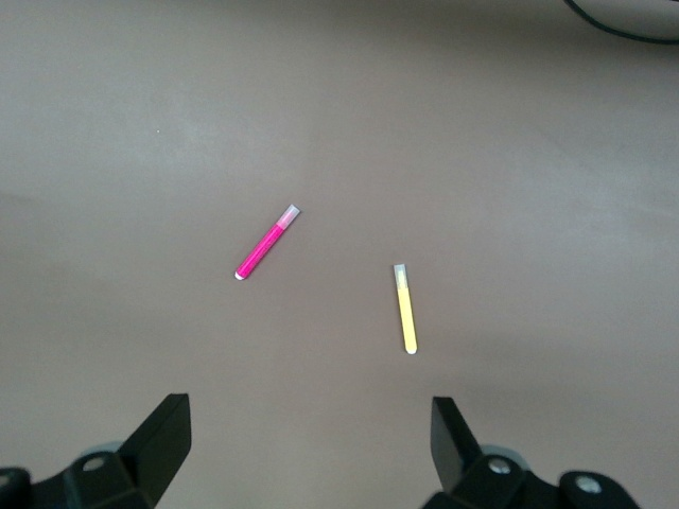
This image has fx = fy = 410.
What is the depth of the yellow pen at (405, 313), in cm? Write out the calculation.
True size: about 13.3 cm
Edges: (398, 264), (412, 353)
Apparent size = sqrt((412 - 398)^2 + (353 - 264)^2) = 90 px
Depth = focal length * true size / apparent size = 410 * 13.3 / 90 = 60.6 cm
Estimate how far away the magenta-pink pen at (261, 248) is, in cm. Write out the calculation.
True size: about 13.4 cm
Edges: (237, 279), (296, 207)
Apparent size = sqrt((296 - 237)^2 + (279 - 207)^2) = 93 px
Depth = focal length * true size / apparent size = 410 * 13.4 / 93 = 59.1 cm
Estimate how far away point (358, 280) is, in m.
0.598
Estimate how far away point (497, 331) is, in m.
0.601
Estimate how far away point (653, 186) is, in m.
0.578
